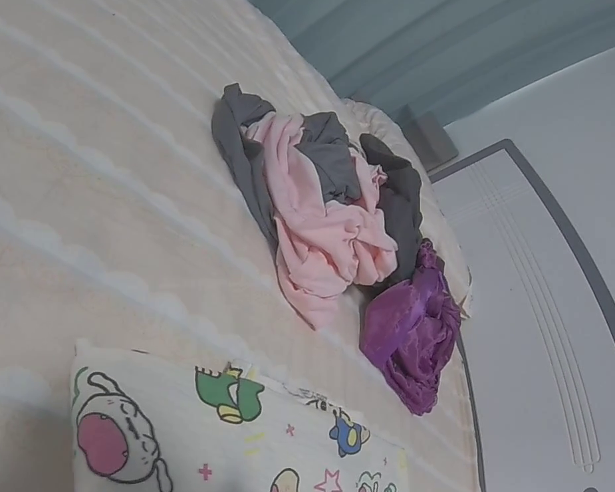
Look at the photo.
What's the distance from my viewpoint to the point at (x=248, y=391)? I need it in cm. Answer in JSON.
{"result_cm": 17.9}
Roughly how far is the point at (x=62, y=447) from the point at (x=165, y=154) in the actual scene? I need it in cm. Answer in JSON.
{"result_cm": 23.0}
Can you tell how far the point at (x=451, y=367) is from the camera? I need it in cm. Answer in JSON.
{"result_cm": 85.6}
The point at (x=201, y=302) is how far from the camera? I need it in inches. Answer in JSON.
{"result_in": 8.8}
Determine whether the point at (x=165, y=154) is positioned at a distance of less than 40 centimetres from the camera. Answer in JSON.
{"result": true}
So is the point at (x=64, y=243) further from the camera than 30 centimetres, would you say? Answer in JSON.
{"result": false}
